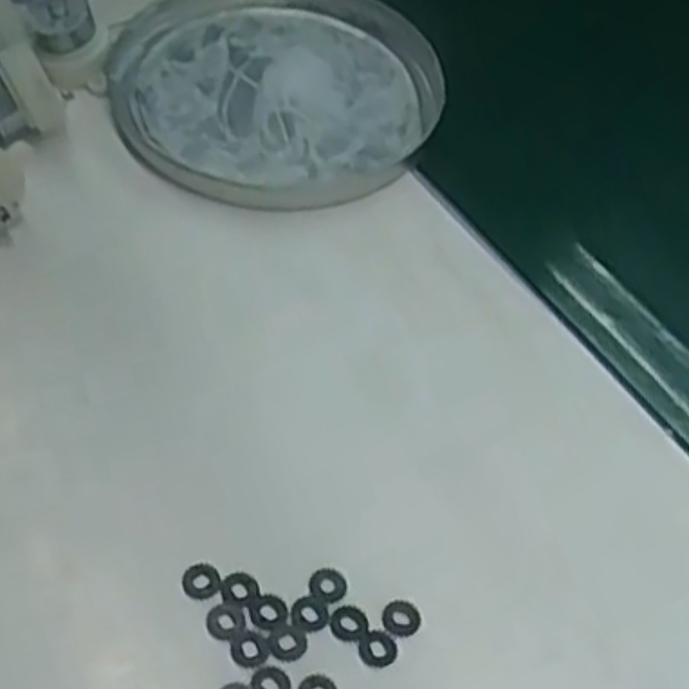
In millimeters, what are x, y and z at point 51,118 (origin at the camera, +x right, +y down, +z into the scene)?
(-111, -86, 387)

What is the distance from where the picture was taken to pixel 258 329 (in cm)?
33.4

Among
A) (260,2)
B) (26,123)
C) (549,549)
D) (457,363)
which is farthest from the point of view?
(260,2)

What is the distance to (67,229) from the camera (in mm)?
350

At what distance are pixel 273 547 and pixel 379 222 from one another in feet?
0.45

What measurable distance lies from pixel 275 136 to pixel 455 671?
0.23 m

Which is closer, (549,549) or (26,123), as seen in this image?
(549,549)

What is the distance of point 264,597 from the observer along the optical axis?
10.97 inches

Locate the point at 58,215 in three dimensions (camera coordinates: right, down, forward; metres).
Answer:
(-0.100, -0.045, 0.354)

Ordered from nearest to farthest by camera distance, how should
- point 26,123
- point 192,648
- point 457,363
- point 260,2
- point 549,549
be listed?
point 192,648 < point 549,549 < point 457,363 < point 26,123 < point 260,2

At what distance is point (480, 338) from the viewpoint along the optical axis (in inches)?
13.69

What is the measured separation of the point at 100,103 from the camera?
0.41 meters

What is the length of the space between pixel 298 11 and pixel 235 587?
277 millimetres

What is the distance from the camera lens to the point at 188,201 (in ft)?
1.20

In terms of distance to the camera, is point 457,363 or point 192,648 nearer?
point 192,648

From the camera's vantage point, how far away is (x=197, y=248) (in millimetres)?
351

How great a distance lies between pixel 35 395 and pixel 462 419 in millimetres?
136

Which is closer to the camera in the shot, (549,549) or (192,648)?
(192,648)

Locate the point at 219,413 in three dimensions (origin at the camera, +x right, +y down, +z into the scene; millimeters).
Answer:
(-39, 22, 312)

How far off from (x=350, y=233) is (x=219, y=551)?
13.9 cm

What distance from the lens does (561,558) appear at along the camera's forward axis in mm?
303

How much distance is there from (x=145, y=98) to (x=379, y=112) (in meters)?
0.10

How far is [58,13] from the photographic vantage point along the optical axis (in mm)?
394
